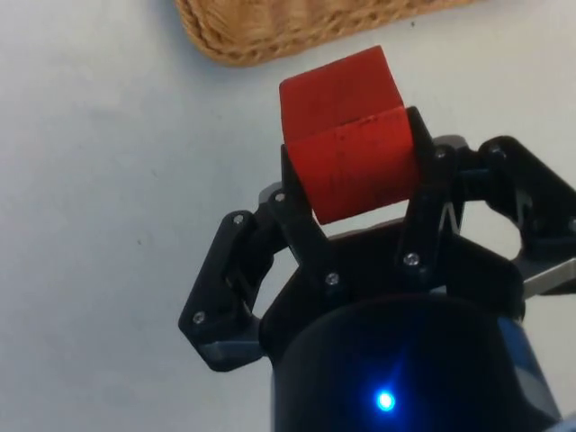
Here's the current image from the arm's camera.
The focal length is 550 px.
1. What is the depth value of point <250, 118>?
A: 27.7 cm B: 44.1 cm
B
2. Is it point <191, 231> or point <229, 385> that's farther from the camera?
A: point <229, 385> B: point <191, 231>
A
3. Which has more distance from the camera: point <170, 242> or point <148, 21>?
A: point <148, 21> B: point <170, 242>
B
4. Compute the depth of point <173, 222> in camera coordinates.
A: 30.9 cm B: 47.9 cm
B
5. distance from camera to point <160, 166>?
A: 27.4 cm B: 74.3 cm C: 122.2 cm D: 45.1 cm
D
